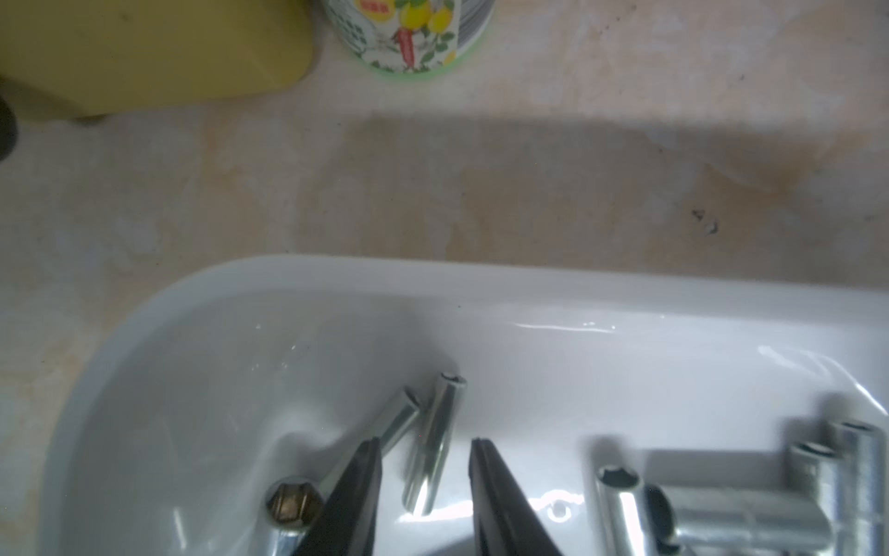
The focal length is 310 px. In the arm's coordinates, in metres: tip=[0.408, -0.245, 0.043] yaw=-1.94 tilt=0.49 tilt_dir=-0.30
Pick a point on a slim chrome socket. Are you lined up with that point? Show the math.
Slim chrome socket: at (444, 409)
Where the gripper would land: (434, 429)
Offset right in the image ≈ 0.003 m
Offset up in the image ≈ 0.008 m
Image right, in the arm's axes = (cos(yaw), sin(yaw)) = (cos(-1.94), sin(-1.94)) = (-0.361, -0.933)
Image up, in the arm's axes = (-sin(yaw), cos(yaw)) = (0.933, -0.361)
Move = offset right × image right + offset up × image up = 0.003 × (-0.361, -0.933) + 0.008 × (0.933, -0.361) = (0.006, -0.006) m
Target = tip + move = (0.408, -0.245) + (0.006, -0.006) = (0.414, -0.251) m
Length of the move = √(0.006² + (-0.006)²) = 0.008 m
Lined up (within 0.02 m)? 0.008 < 0.02, so yes
